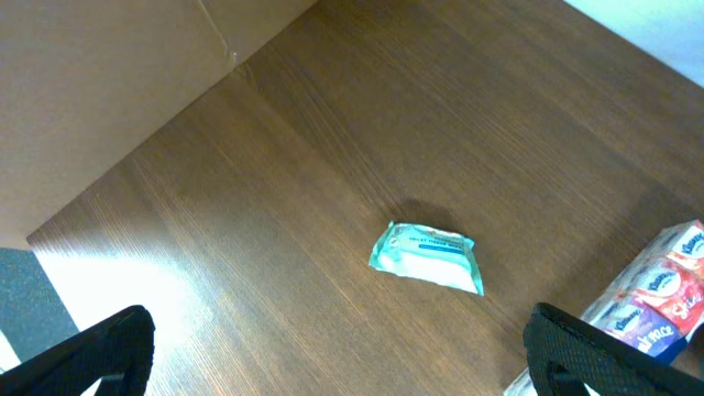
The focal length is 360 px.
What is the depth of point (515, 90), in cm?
48.8
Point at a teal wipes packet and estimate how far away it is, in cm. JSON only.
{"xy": [419, 252], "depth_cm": 39.1}
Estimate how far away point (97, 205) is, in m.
0.502
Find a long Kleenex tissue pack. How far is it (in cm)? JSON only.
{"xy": [646, 311], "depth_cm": 34.1}
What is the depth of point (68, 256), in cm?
48.3
